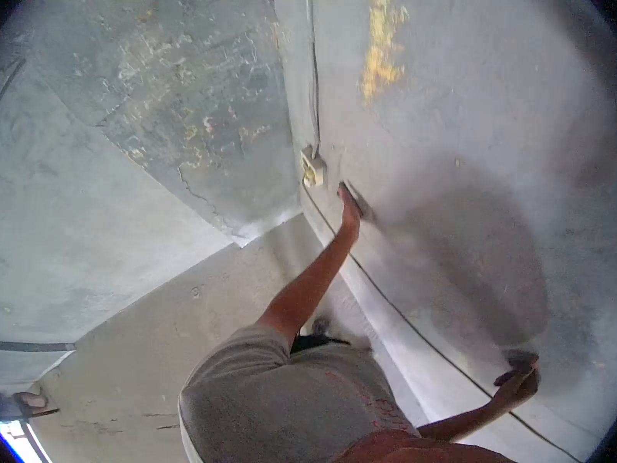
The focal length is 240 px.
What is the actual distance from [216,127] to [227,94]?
116 millimetres

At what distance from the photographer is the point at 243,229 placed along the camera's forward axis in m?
1.32

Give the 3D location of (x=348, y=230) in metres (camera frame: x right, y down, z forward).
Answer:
(0.092, -0.002, 0.539)

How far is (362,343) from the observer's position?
1.41 m

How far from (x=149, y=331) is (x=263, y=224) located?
115.5 cm

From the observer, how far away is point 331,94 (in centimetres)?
42.3

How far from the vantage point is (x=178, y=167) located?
2.139ft

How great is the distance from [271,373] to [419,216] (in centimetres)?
33.2

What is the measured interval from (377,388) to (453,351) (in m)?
0.28

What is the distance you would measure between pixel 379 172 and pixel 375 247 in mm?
290

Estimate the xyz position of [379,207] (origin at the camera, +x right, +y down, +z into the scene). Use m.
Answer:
(0.158, -0.053, 0.509)

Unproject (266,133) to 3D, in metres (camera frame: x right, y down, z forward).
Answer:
(-0.140, -0.334, 0.749)

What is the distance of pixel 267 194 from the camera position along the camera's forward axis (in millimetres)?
1117

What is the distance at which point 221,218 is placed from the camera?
1.10 meters

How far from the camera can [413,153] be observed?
1.009 feet

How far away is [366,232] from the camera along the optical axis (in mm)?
672

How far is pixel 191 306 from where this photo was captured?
4.542 feet
